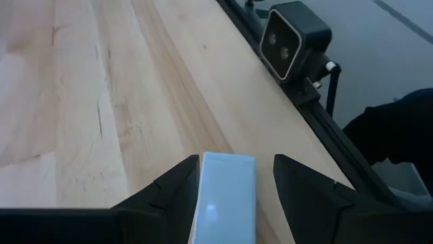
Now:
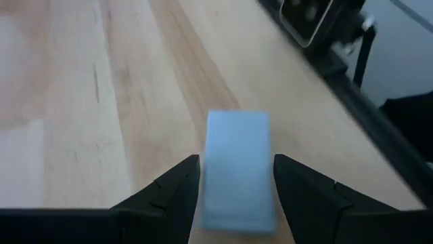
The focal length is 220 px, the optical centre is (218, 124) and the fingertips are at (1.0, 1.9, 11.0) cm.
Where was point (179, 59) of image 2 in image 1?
[173, 94]
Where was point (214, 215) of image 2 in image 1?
[204, 238]
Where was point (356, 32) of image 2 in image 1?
[322, 71]
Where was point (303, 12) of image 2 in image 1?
[278, 50]
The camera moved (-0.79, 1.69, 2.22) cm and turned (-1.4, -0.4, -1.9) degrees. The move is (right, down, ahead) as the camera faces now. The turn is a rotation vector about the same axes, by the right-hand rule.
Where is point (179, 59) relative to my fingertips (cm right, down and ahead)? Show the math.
Match in image 1: (173, 94)
Lens distortion: small
Without the rotation = (173, 94) rotated by (1.4, 0.4, 1.9) degrees = (176, 87)
Parallax in y = 87 − 59 = 28 px
Pixels from centre = 87 − 124 = -37 px
Depth = (focal length × move down − pixels from centre × move ahead) ÷ parallax = (220 × 1.69 − (-37) × 2.22) ÷ 28 = (371.8 − (-82.14)) ÷ 28 = 453.94 ÷ 28 = 16.2 cm
Right of the camera = (x − centre x) × depth ÷ focal length = (179 − 218) × 16.2 ÷ 220 = -2.9 cm
Down from the camera = (y − centre y) × depth ÷ focal length = (59 − 124) × 16.2 ÷ 220 = -4.8 cm
Offset = (right, down, depth) − fingertips = (-2.9, -4.8, 16.2) − (1.0, 1.9, 11.0) = (-3.9, -6.7, 5.2) cm
Would the fingertips close on that exact spot? no
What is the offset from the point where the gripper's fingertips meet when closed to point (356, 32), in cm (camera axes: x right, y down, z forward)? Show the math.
Match in image 1: (322, 71)
Lens distortion: small
Without the rotation = (322, 71) rotated by (1.4, 0.4, 1.9) degrees = (326, 69)
Parallax in y = 69 − 32 = 37 px
Pixels from centre = 69 − 124 = -55 px
Depth = (focal length × move down − pixels from centre × move ahead) ÷ parallax = (220 × 1.69 − (-55) × 2.22) ÷ 37 = (371.8 − (-122.1)) ÷ 37 = 493.9 ÷ 37 = 13.3 cm
Right of the camera = (x − centre x) × depth ÷ focal length = (356 − 218) × 13.3 ÷ 220 = 8.3 cm
Down from the camera = (y − centre y) × depth ÷ focal length = (32 − 124) × 13.3 ÷ 220 = -5.6 cm
Offset = (right, down, depth) − fingertips = (8.3, -5.6, 13.3) − (1.0, 1.9, 11.0) = (7.3, -7.5, 2.3) cm
Would the fingertips close on that exact spot? no
